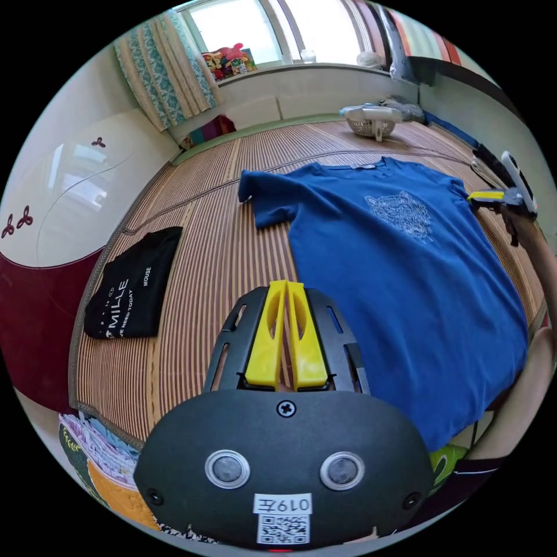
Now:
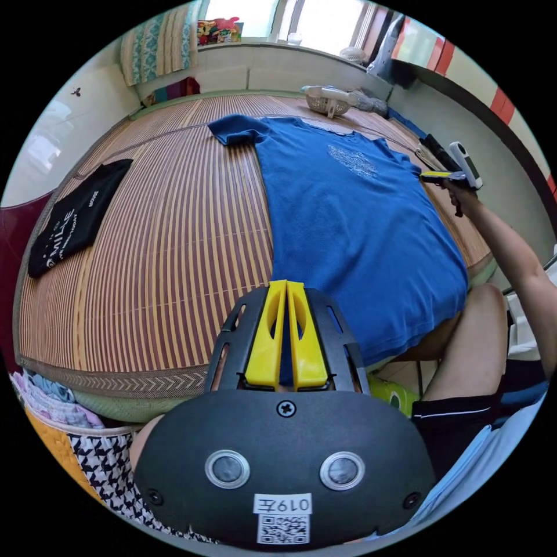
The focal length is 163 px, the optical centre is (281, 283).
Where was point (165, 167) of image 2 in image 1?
[220, 247]
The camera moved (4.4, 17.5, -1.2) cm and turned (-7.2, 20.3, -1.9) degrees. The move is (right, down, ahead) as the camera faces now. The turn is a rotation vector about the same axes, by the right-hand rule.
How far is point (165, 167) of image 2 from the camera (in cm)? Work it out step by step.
In image 1: (220, 247)
Lens distortion: too large to triangulate
Estimated depth ≈ 31.7 cm
